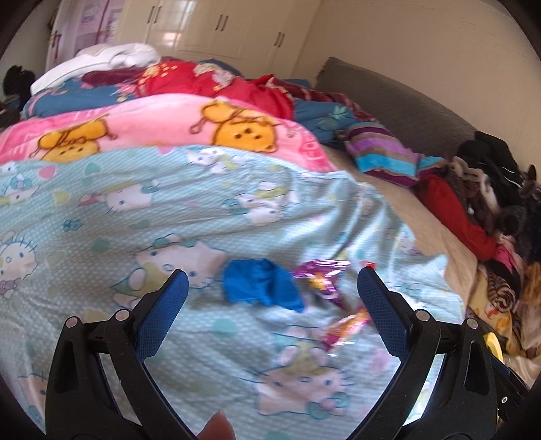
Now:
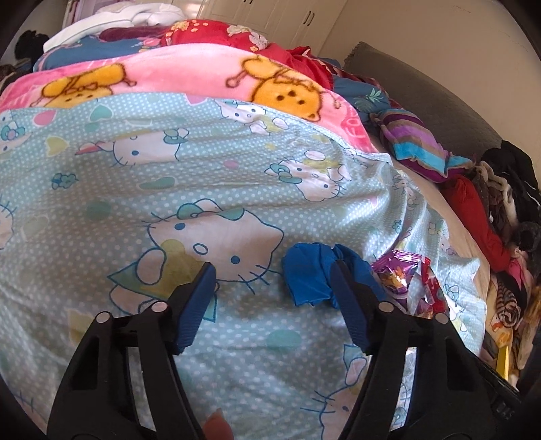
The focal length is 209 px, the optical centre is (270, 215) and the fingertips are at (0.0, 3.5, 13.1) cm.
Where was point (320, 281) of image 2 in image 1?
[249, 286]
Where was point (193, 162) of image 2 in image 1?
[164, 206]
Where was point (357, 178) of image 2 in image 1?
[306, 200]
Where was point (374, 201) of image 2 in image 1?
[317, 219]
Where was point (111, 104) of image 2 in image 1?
[99, 160]
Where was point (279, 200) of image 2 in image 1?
[228, 229]
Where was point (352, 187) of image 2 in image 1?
[299, 208]
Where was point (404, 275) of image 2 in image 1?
[326, 279]
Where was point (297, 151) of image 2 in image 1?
[250, 185]
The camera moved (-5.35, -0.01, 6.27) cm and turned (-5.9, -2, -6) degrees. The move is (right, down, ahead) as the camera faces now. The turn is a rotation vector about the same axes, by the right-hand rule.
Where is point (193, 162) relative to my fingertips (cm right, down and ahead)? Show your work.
Match in image 1: (164, 206)
Lens distortion: too large to triangulate
Estimated depth ≈ 19.1 cm
Right of the camera ≈ -7.5 cm
Down from the camera ≈ -5.2 cm
From the fingertips = (right, down, depth) - fingertips = (-7.5, -5.2, 19.1) - (0.0, 3.5, 13.1) = (-7.5, -8.7, 6.0) cm
Between the fingers? no
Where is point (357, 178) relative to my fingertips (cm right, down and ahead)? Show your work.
Match in image 1: (306, 200)
Lens distortion: too large to triangulate
Estimated depth ≈ 30.2 cm
Right of the camera ≈ 13.6 cm
Down from the camera ≈ -5.8 cm
From the fingertips = (right, down, depth) - fingertips = (13.6, -5.8, 30.2) - (0.0, 3.5, 13.1) = (13.6, -9.3, 17.1) cm
Between the fingers? no
